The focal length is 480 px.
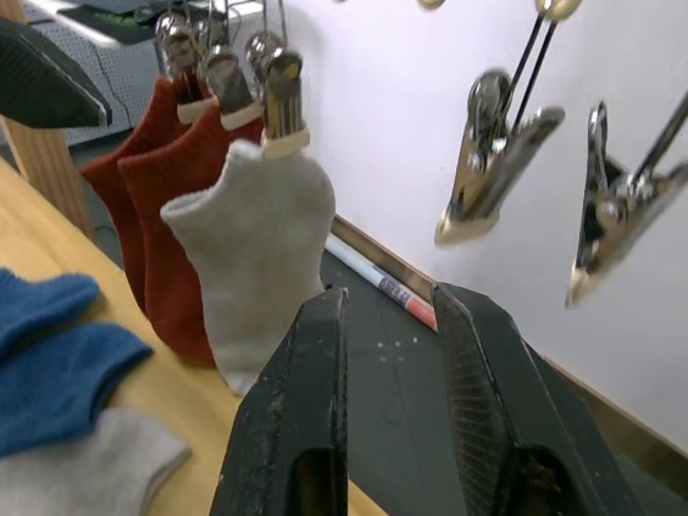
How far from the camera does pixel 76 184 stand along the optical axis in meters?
0.52

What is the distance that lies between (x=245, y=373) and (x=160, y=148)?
15.2cm

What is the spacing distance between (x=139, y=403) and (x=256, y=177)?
188 mm

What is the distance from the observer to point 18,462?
265mm

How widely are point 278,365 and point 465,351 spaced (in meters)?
0.03

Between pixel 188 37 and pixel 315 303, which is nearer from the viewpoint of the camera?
pixel 315 303

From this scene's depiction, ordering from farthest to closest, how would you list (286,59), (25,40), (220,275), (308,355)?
(220,275) > (286,59) > (25,40) > (308,355)

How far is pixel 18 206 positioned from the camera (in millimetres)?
450

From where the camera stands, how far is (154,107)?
0.25 meters

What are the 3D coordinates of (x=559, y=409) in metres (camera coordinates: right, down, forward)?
(0.029, 0.021, 0.064)

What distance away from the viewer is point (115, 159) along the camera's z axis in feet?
0.84

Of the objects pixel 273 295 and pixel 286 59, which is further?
pixel 273 295

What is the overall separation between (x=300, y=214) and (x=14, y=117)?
13.1 centimetres

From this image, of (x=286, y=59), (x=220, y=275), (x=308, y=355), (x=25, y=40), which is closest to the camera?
(x=308, y=355)

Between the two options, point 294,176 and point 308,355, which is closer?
point 308,355

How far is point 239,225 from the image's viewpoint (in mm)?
234

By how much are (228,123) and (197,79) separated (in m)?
0.03

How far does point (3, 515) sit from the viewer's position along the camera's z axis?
0.831 feet

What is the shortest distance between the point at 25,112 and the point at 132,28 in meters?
0.98

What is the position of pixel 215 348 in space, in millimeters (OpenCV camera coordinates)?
(-80, 56, 298)

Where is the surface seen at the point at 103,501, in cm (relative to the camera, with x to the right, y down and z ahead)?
(-13.3, 13.5, 26.2)

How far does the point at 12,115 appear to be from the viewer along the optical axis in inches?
5.44

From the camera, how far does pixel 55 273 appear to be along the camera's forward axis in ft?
1.27
